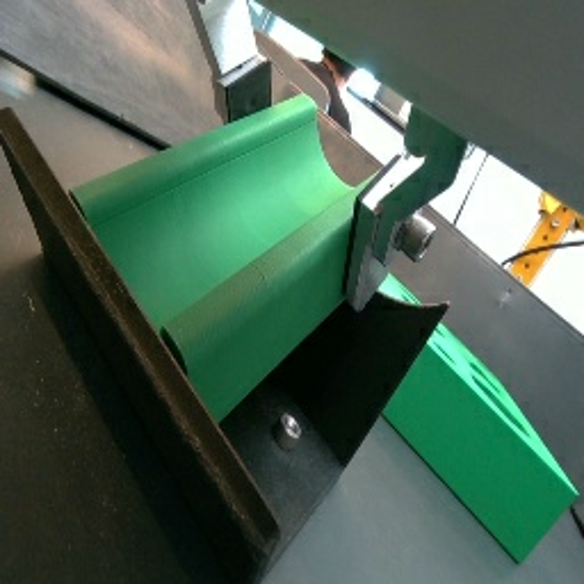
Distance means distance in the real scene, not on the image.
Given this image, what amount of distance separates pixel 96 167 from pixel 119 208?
0.15 metres

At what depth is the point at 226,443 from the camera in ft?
0.22

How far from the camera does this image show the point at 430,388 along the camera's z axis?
238 mm

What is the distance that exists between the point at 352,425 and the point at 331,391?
1.4cm

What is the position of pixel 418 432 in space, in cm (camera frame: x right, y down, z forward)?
(9.1, 7.2, 24.2)

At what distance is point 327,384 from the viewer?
0.16 m

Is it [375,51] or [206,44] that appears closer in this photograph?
[375,51]

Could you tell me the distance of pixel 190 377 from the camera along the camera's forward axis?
0.08 metres

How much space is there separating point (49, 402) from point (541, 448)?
0.965 feet

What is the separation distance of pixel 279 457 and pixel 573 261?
2.60 metres

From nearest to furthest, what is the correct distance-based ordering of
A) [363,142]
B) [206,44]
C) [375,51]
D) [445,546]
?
[375,51], [206,44], [445,546], [363,142]

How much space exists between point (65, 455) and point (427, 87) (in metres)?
0.10

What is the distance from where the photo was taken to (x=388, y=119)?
2.64 meters

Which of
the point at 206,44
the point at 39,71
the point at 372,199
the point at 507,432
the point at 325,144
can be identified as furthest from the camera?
the point at 325,144

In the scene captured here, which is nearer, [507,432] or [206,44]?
[206,44]

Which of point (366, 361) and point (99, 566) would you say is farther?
point (366, 361)

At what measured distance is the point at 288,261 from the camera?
9.8cm

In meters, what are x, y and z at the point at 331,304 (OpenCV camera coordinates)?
(0.016, 0.003, 0.124)

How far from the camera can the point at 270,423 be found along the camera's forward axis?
0.14 metres

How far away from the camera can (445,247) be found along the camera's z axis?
54.4cm

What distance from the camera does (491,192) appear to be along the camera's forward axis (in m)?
2.18

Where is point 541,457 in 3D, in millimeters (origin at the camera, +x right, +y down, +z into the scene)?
(159, 77, 218)

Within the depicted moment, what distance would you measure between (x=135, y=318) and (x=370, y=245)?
6.6 centimetres
